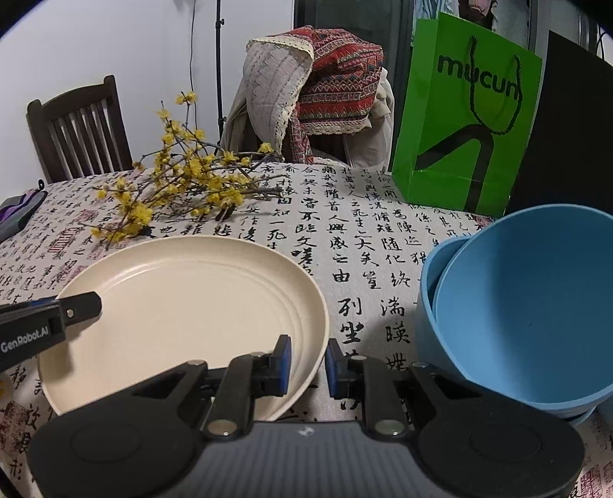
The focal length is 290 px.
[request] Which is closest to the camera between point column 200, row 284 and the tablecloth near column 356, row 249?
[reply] Point column 200, row 284
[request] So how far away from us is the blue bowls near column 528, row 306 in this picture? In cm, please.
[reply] 18 centimeters
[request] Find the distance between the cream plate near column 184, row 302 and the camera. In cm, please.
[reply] 19 centimeters
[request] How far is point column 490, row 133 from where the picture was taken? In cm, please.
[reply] 29 centimeters
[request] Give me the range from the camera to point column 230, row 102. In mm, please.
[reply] 1351 millimeters
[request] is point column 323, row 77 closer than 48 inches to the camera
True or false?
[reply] True
